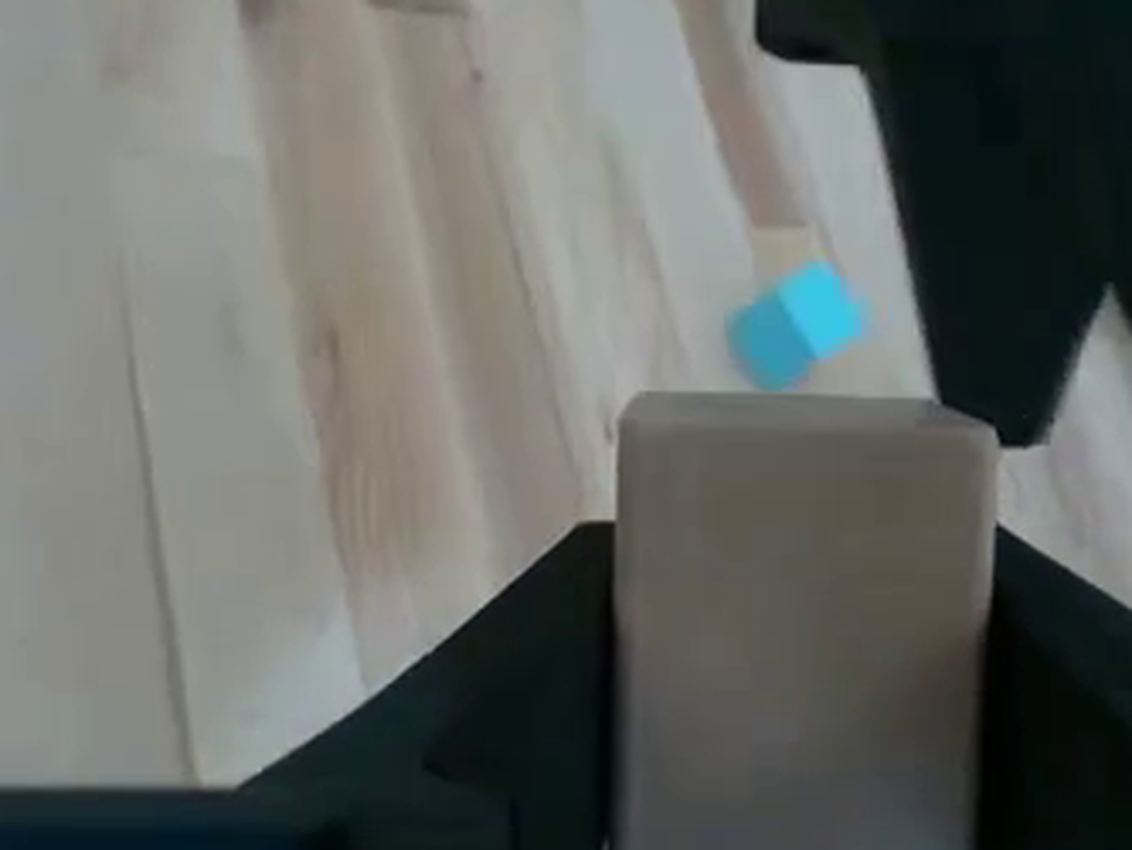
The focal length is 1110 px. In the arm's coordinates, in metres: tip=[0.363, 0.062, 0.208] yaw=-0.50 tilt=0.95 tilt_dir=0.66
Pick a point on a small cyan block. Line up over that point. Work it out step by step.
Small cyan block: pixel (803, 328)
Going straight down, the gripper lands at: (761, 574)
Gap right in the picture ≈ 0.146 m
Gap up in the picture ≈ 0.162 m
Picture right, in the arm's axes = (cos(yaw), sin(yaw)) = (cos(-0.50), sin(-0.50)) = (0.878, -0.479)
Picture up, in the arm's axes = (-sin(yaw), cos(yaw)) = (0.479, 0.878)
Move = gap right × picture right + gap up × picture up = 0.146 × (0.878, -0.479) + 0.162 × (0.479, 0.878) = (0.206, 0.072) m
Target = tip + move = (0.363, 0.062) + (0.206, 0.072) = (0.569, 0.134) m
Distance to move = √(0.206² + 0.072²) = 0.218 m
Lined up before moving (within 0.02 m)? 0.218 ≥ 0.02, so no
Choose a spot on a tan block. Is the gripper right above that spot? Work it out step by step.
Tan block: pixel (803, 654)
Going straight down, the gripper lands at: (761, 574)
Gap right in the picture ≈ -0.009 m, after correcting for the viewing angle (in raw pixels, the point is right of the landing spot)
Gap up in the picture ≈ -0.013 m
Picture right, in the arm's axes = (cos(yaw), sin(yaw)) = (cos(-0.50), sin(-0.50)) = (0.878, -0.479)
Picture up, in the arm's axes = (-sin(yaw), cos(yaw)) = (0.479, 0.878)
Move = gap right × picture right + gap up × picture up = -0.009 × (0.878, -0.479) + (-0.013) × (0.479, 0.878) = (-0.014, -0.007) m
Target = tip + move = (0.363, 0.062) + (-0.014, -0.007) = (0.349, 0.055) m
Distance to move = √((-0.014)² + (-0.007)²) = 0.016 m
Lined up (within 0.02 m)? 0.016 < 0.02, so yes
